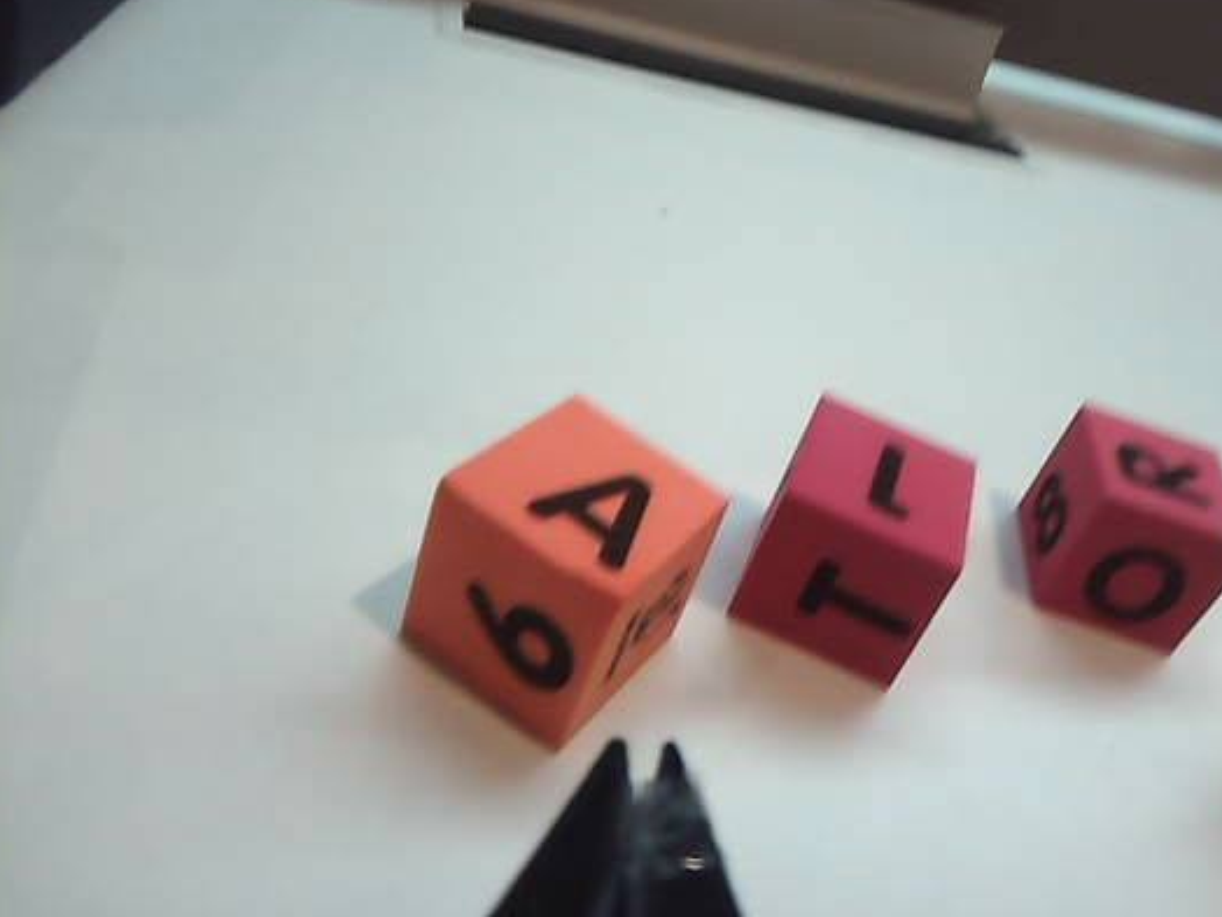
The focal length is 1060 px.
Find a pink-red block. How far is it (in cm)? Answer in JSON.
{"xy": [1129, 514], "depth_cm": 32.2}
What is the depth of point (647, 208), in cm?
48.5
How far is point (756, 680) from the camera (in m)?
0.286
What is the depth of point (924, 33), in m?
0.730
